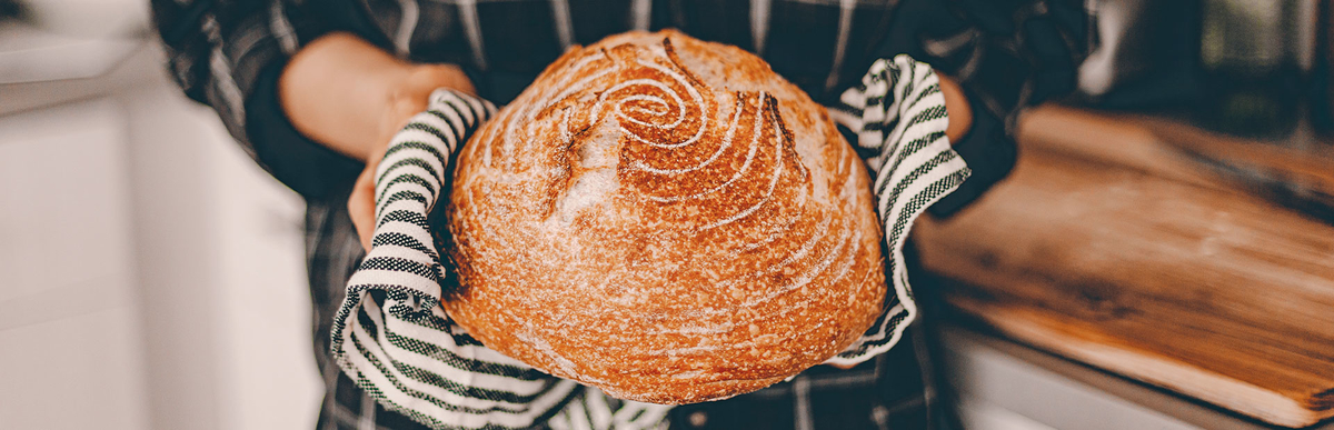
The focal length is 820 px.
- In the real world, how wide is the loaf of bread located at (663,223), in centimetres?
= 23.0
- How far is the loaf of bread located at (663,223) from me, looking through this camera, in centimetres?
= 41.7
